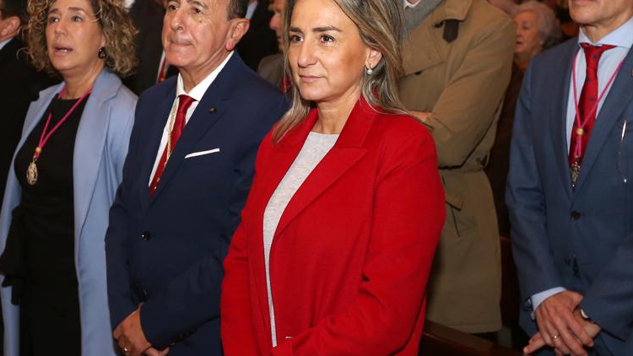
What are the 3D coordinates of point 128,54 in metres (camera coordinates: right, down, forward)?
(-0.60, -0.40, 2.97)

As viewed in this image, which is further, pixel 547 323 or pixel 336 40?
pixel 547 323

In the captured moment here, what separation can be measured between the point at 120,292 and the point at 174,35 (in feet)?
2.38

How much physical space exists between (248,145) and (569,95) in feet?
2.76

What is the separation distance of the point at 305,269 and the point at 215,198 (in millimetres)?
589

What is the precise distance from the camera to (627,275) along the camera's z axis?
2274 mm

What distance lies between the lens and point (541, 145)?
2.52 metres

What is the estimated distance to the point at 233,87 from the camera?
2.52 m

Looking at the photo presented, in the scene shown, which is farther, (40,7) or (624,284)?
(40,7)

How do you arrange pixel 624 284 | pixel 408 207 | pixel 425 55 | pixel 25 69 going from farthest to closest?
pixel 25 69 → pixel 425 55 → pixel 624 284 → pixel 408 207

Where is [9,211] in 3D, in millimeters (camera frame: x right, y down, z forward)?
(-985, 108, 2970)

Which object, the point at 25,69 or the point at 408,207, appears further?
the point at 25,69

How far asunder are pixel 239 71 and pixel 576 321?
1.08 meters

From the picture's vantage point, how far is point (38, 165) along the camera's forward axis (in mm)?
2860

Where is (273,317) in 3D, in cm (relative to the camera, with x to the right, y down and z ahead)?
(-9, 29, 197)

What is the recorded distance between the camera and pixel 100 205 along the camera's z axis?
9.08 feet

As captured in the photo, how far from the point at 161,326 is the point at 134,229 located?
0.96 feet

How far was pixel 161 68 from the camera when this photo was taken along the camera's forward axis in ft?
14.0

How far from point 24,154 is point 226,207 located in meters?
0.87

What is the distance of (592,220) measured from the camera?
2.40 m

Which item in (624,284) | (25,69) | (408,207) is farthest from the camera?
(25,69)

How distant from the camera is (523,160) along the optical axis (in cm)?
259

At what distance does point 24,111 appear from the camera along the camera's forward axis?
320 centimetres
